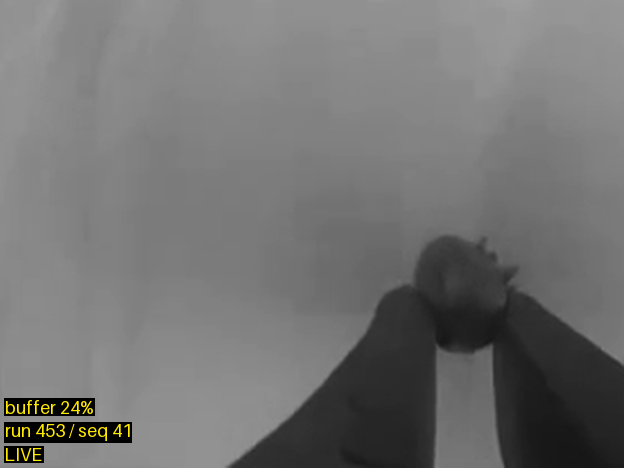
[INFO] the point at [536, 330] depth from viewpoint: 8.8 cm
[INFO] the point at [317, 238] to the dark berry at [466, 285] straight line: 2.5 cm
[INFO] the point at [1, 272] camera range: 12.3 cm
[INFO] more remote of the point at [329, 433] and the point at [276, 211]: the point at [276, 211]
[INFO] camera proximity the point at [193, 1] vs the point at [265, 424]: the point at [193, 1]
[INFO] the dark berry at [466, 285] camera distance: 10.7 cm
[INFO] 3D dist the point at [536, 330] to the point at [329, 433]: 3.5 cm
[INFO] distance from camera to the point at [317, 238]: 11.7 cm
